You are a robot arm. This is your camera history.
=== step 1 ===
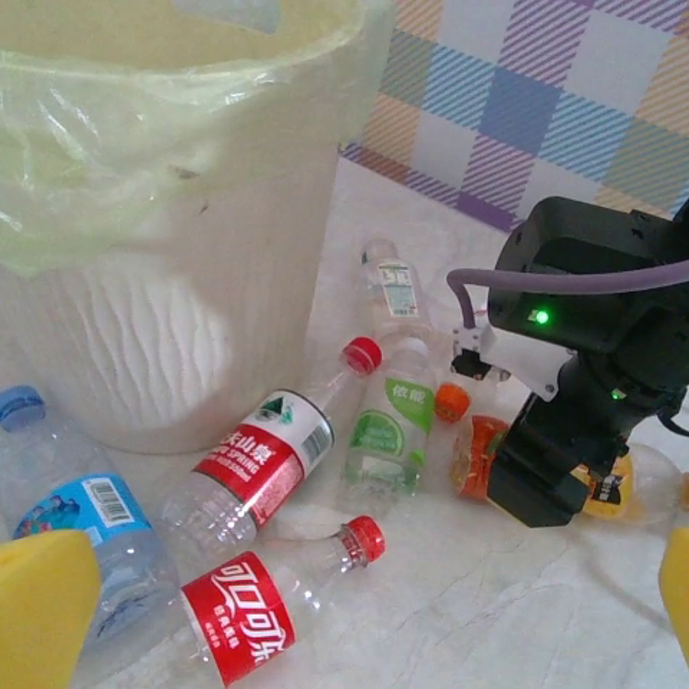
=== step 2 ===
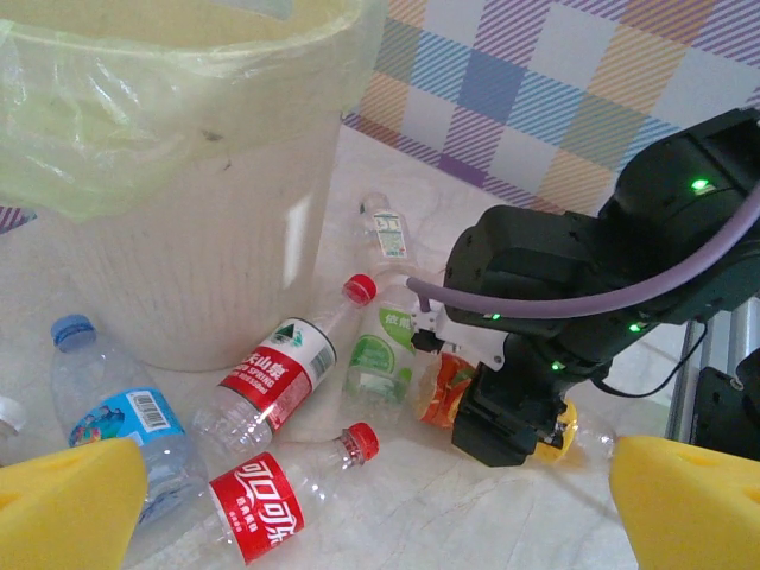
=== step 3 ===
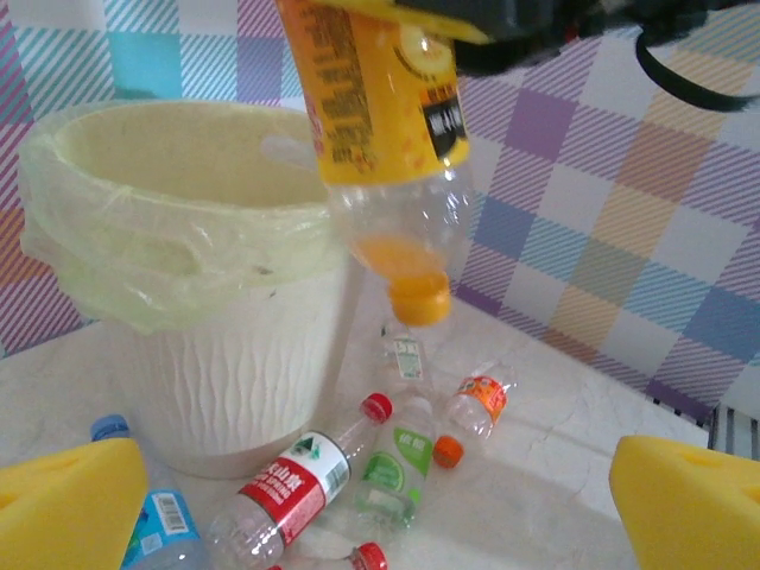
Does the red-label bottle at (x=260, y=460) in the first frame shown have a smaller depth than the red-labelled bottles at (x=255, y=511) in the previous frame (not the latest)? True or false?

false

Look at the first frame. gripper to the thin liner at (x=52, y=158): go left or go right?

left

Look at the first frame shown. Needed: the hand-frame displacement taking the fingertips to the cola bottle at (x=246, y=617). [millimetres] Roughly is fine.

left by 71 mm, down by 200 mm, forward by 146 mm

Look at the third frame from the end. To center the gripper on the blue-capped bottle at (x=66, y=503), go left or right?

left

